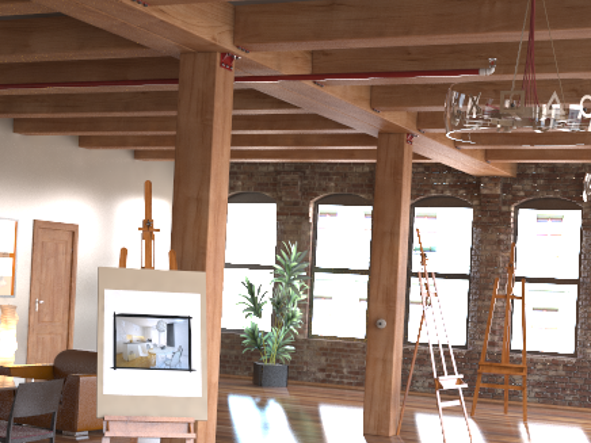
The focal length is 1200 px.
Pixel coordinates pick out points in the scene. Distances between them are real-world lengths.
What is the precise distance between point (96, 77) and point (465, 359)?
27.3ft

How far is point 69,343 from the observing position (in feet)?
50.6

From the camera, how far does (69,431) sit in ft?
35.5

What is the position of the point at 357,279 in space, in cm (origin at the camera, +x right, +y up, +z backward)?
(89, -86, -1772)

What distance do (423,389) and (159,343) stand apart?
1013cm

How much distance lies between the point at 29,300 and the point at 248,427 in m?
3.80

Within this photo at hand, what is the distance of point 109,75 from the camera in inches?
406

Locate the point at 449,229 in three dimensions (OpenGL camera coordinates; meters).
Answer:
(2.16, -0.12, -17.29)

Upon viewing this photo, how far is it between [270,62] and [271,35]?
0.71 meters

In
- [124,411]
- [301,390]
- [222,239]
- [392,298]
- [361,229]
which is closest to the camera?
[124,411]

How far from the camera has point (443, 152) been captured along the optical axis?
13995 mm

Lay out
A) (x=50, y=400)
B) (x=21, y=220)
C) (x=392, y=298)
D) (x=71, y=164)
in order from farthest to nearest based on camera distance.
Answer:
(x=71, y=164), (x=21, y=220), (x=392, y=298), (x=50, y=400)

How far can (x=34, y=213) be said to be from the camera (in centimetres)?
1463

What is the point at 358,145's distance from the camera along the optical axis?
14.1 m

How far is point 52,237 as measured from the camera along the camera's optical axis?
1504 centimetres

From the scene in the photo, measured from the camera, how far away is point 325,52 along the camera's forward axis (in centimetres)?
957

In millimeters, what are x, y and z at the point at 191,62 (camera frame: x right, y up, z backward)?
(-722, 1098, -8350)

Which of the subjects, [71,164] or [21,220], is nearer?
[21,220]

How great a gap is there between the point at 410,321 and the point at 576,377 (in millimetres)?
2431

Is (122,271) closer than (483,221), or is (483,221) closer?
(122,271)

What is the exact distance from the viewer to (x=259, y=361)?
18.0 metres

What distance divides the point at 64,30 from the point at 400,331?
5250 mm
